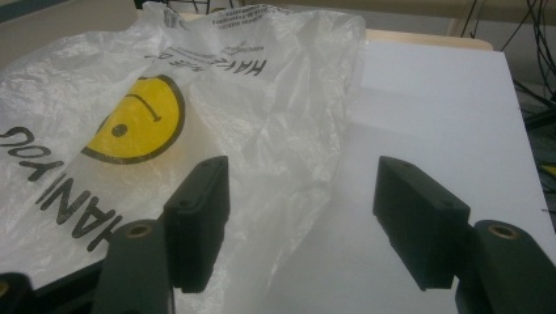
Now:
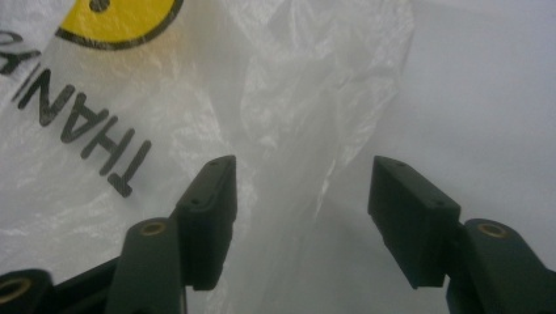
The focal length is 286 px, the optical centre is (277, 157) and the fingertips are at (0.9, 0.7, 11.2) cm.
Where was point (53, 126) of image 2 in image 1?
[67, 224]
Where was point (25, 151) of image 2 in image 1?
[39, 245]
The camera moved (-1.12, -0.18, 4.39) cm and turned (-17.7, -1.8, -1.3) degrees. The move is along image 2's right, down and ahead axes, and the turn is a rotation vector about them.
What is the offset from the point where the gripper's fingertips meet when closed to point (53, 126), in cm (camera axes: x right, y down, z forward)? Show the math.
Same point in image 1: (67, 224)
Lens distortion: small
With the camera's turn undone = (67, 224) rotated by (17.7, 1.8, 1.3) degrees = (84, 129)
Parallax in x = 84 − 53 = 31 px
Pixels from centre = 84 − 277 = -193 px
Depth = (focal length × move right − pixels from centre × move ahead) ÷ parallax = (286 × (-1.12) − (-193) × 4.39) ÷ 31 = (-320.32 − (-847.27)) ÷ 31 = 526.95 ÷ 31 = 17.0 cm
Right of the camera ≈ -13.5 cm
Down from the camera ≈ -1.9 cm
From the fingertips = (right, down, depth) − fingertips = (-13.5, -1.9, 17.0) − (0.9, 0.7, 11.2) = (-14.4, -2.6, 5.8) cm
Between the fingers? no
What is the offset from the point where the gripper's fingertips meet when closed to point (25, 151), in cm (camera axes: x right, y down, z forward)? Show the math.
Same point in image 1: (39, 245)
Lens distortion: small
With the camera's turn undone = (39, 245) rotated by (17.7, 1.8, 1.3) degrees = (62, 148)
Parallax in x = 62 − 25 = 37 px
Pixels from centre = 62 − 277 = -215 px
Depth = (focal length × move right − pixels from centre × move ahead) ÷ parallax = (286 × (-1.12) − (-215) × 4.39) ÷ 37 = (-320.32 − (-943.85)) ÷ 37 = 623.53 ÷ 37 = 16.9 cm
Right of the camera = (x − centre x) × depth ÷ focal length = (25 − 277) × 16.9 ÷ 286 = -14.9 cm
Down from the camera = (y − centre y) × depth ÷ focal length = (151 − 157) × 16.9 ÷ 286 = -0.4 cm
From the fingertips = (right, down, depth) − fingertips = (-14.9, -0.4, 16.9) − (0.9, 0.7, 11.2) = (-15.8, -1.1, 5.7) cm
Between the fingers? no
